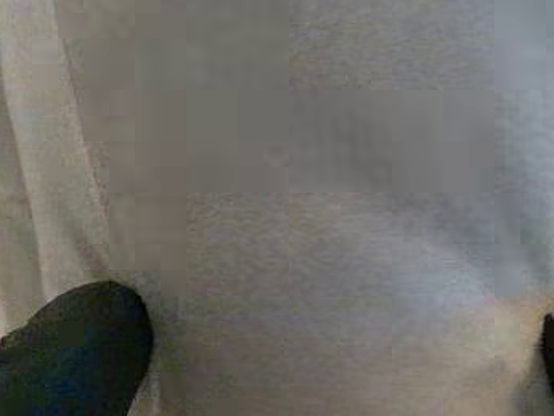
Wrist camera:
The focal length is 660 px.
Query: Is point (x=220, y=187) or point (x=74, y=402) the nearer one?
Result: point (x=74, y=402)
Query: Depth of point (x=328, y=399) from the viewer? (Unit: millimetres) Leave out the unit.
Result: 90
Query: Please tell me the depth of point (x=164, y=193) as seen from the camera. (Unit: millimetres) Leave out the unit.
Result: 96
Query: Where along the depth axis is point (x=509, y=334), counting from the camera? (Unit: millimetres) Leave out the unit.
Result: 90
